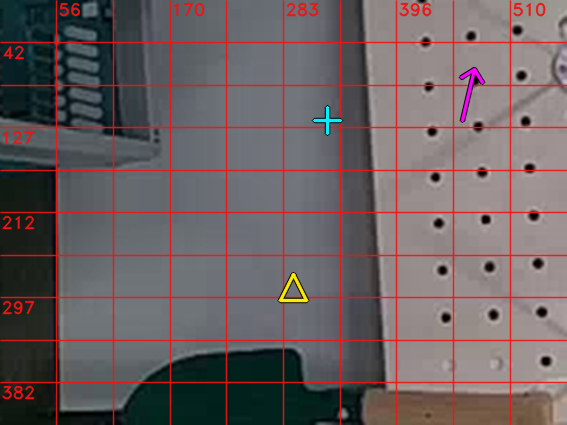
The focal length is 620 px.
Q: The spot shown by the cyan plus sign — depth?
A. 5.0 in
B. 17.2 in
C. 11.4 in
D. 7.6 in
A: B.
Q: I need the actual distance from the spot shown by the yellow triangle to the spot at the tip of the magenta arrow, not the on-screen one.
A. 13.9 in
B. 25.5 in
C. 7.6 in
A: C.
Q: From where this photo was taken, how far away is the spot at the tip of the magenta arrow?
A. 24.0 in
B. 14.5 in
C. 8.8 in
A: B.
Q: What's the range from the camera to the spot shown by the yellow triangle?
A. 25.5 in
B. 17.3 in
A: B.
